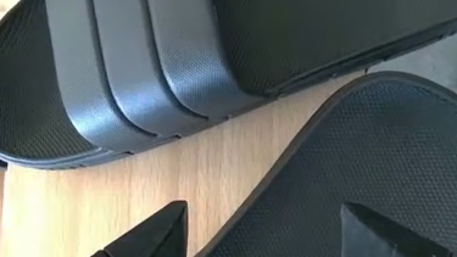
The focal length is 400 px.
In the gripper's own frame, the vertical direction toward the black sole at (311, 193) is down.
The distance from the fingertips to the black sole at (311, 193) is 7.0 cm.
